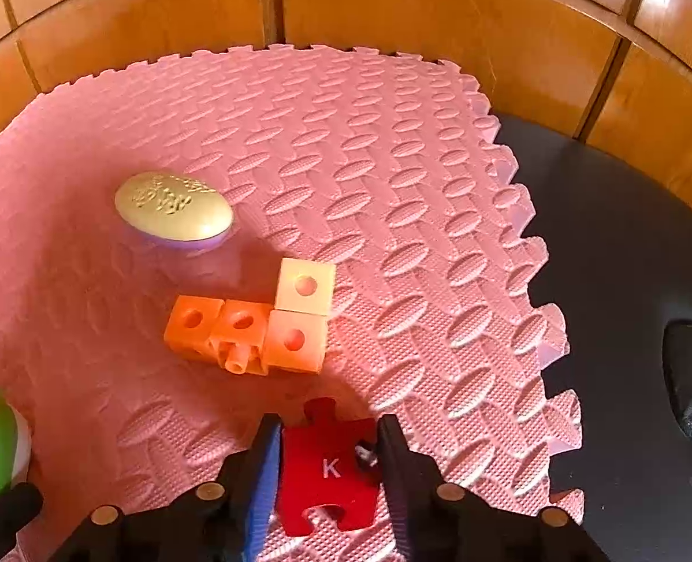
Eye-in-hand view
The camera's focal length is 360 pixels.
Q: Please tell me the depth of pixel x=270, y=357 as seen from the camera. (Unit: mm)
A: 117 millimeters
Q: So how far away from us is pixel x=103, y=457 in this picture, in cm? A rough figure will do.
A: 11 centimeters
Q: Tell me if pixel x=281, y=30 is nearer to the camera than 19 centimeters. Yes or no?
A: no
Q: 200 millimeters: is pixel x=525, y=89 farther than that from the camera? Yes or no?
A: yes
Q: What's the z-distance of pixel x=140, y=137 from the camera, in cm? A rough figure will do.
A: 22 centimeters
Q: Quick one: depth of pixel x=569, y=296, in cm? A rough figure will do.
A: 17 centimeters
